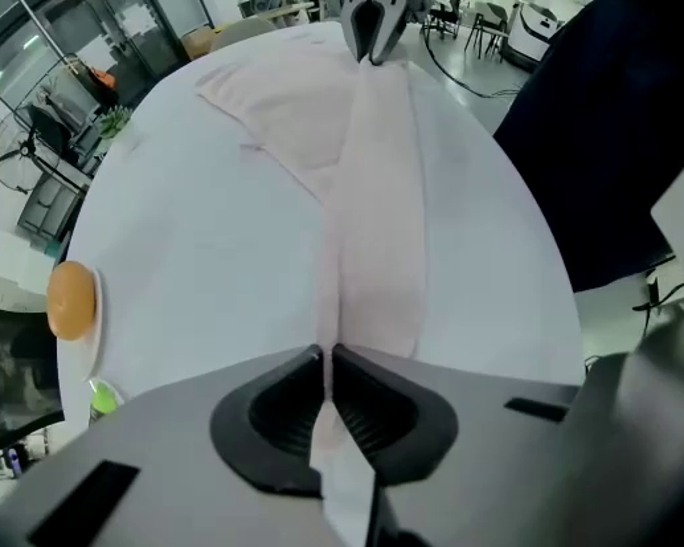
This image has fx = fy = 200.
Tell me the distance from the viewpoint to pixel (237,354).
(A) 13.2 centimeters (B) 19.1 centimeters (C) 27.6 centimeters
A
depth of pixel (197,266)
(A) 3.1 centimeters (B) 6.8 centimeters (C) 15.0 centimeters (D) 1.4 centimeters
C
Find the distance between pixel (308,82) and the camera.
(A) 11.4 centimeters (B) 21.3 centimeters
B
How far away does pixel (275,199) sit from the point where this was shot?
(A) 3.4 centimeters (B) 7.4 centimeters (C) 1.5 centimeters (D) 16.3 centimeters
D
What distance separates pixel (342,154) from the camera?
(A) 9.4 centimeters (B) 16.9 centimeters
B
